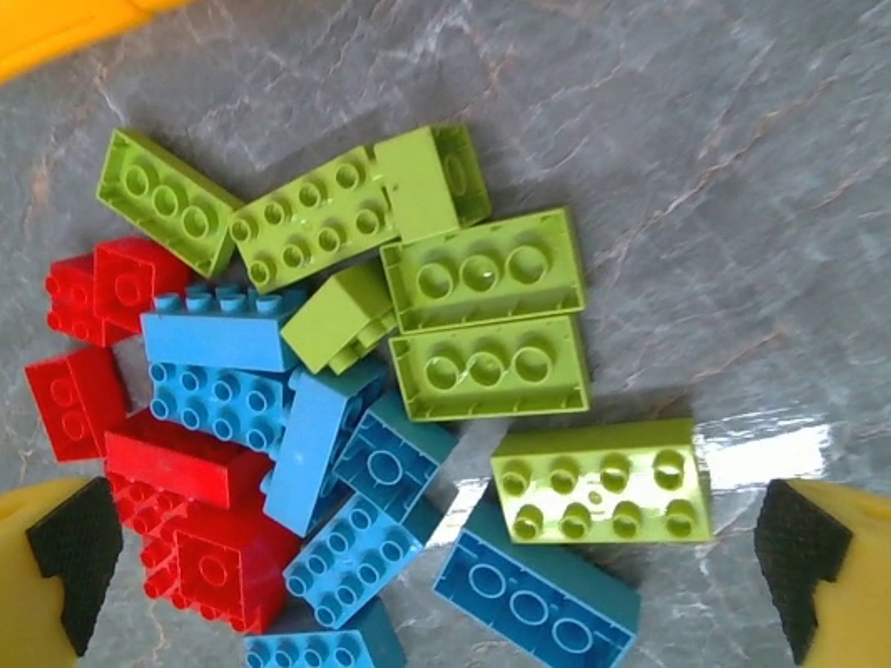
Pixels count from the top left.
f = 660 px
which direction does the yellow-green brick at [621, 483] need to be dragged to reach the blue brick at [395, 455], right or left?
left
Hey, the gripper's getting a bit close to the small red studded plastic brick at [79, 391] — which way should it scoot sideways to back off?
right
